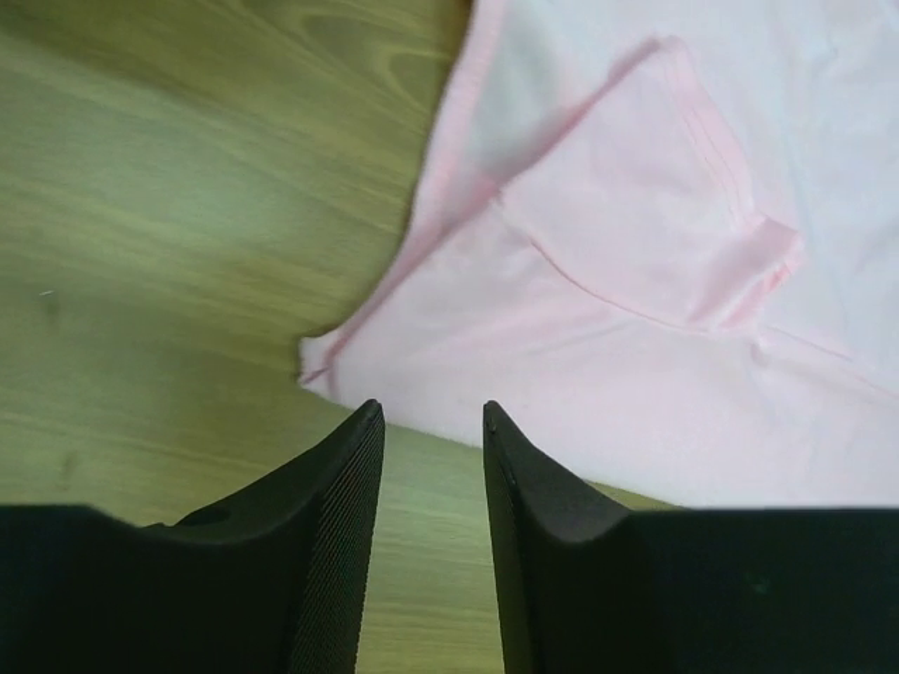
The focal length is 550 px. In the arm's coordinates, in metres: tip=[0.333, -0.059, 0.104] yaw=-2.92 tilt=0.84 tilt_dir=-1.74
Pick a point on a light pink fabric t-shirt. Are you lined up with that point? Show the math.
Light pink fabric t-shirt: pixel (648, 259)
Going straight down, the gripper lands at: (355, 366)
Offset right in the image: about 0.149 m
Offset up in the image: about 0.047 m
Image right, in the arm's axes = (cos(yaw), sin(yaw)) = (cos(-2.92), sin(-2.92)) = (-0.976, -0.220)
Image up, in the arm's axes = (-sin(yaw), cos(yaw)) = (0.220, -0.976)
Move = offset right * image right + offset up * image up = 0.149 * (-0.976, -0.220) + 0.047 * (0.220, -0.976) = (-0.135, -0.079) m
New position = tip + move = (0.333, -0.059) + (-0.135, -0.079) = (0.198, -0.138) m
Length of the move = sqrt((-0.135)^2 + (-0.079)^2) = 0.156 m
Lined up (within 0.02 m)? 0.156 >= 0.02, so no
